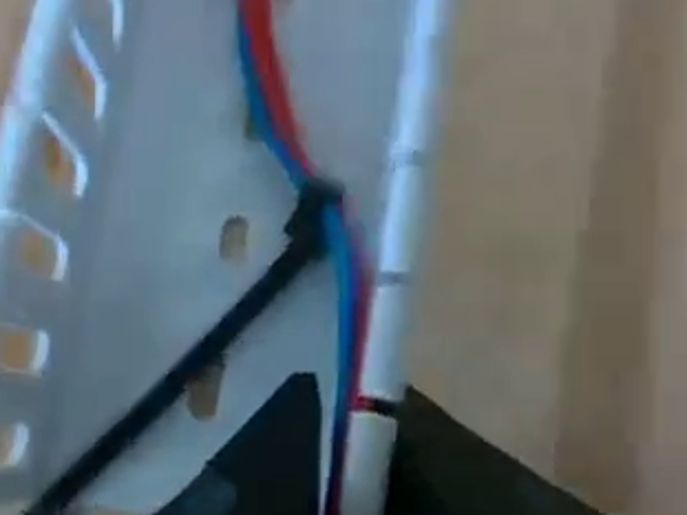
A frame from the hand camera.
Looking at this photo, what's the depth of the spot at <646, 299>, in cm? Reply in plain English. That's 15.4 centimeters.
What distance separates the spot at <453, 138> from the camera, in cm? Reply in plain English. About 15.5 centimeters.
How far is the spot at <573, 202> from where the picture was taken, in cm? Reply in plain English. Roughly 15.6 centimeters from the viewpoint.
